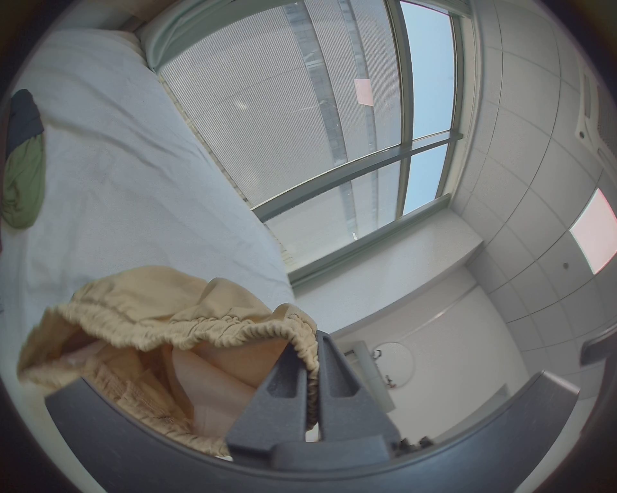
Given pixel <194, 115> and pixel <353, 285>, return the one farther from the camera.
1) pixel <353, 285>
2) pixel <194, 115>
1
What's the camera's distance to pixel <315, 298>?
1) 106 centimeters
2) 202 centimeters
2
Of pixel <413, 224> and pixel <324, 142>, which has the smaller depth?
1) pixel <324, 142>
2) pixel <413, 224>
1
